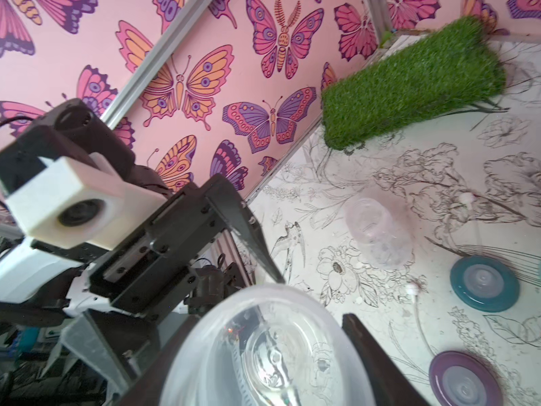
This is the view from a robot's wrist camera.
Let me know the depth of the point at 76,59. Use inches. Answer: It's roughly 17.7 in from the lens.
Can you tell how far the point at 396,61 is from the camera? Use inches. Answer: Around 20.8 in.
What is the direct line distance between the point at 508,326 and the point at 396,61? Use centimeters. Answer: Just about 51.3 cm.
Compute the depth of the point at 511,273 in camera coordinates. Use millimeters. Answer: 292 mm or so.
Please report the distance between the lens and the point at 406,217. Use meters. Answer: Estimated at 0.412 m.
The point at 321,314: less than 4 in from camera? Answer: yes
